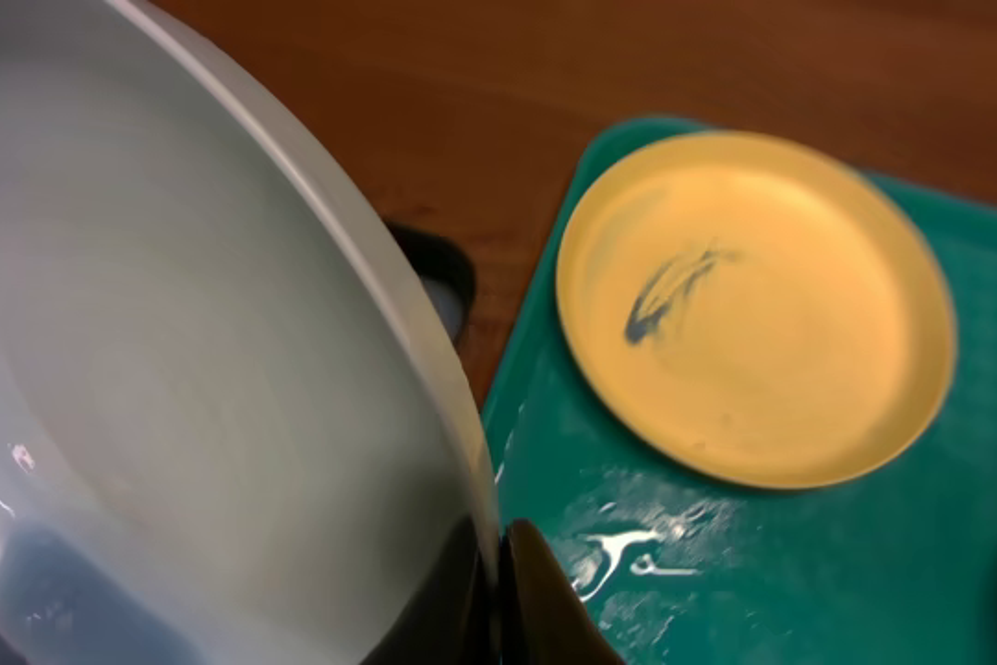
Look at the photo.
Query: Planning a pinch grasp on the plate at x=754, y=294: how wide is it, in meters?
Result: 0.187 m
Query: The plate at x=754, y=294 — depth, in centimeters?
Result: 30.1 cm
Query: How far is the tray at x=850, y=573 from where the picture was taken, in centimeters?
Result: 25.2 cm
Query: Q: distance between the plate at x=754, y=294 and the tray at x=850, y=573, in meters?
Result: 0.132 m
